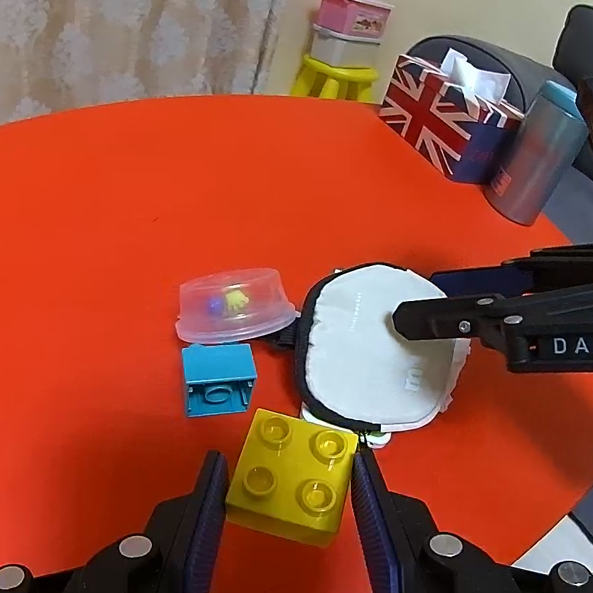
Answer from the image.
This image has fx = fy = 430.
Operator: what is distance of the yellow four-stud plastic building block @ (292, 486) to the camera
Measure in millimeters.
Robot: 113 mm
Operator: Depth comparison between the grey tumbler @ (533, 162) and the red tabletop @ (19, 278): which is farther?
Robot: the grey tumbler
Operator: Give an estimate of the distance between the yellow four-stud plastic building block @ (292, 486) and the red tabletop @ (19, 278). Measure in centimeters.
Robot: 22.2 cm
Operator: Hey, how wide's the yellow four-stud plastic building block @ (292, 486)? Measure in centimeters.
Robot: 3.1 cm
